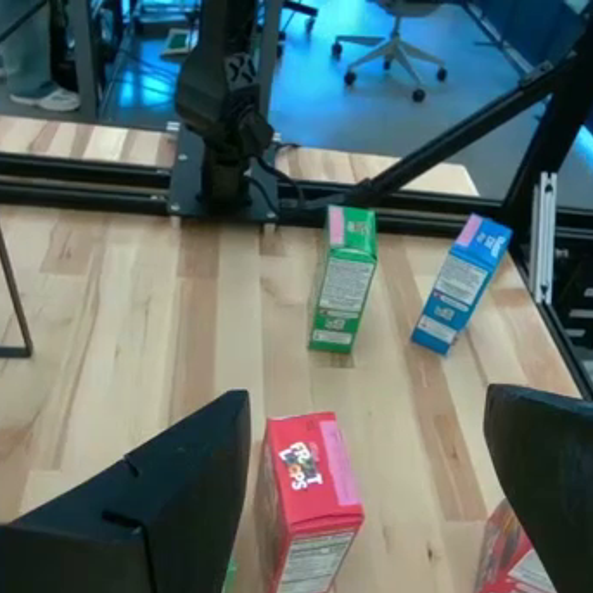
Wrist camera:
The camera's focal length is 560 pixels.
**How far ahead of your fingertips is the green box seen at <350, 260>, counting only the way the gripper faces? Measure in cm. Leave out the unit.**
35.9

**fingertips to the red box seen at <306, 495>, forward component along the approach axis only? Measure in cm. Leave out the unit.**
16.0

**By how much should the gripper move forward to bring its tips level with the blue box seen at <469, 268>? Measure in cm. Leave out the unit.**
39.3

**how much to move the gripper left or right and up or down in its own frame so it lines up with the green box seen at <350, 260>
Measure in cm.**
1.8 to the right / 5.8 down

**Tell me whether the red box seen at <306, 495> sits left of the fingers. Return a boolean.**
True

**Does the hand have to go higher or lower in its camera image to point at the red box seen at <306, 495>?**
down

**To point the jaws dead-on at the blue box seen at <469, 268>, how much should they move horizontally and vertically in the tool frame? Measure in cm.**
12.7 to the right / 7.4 down

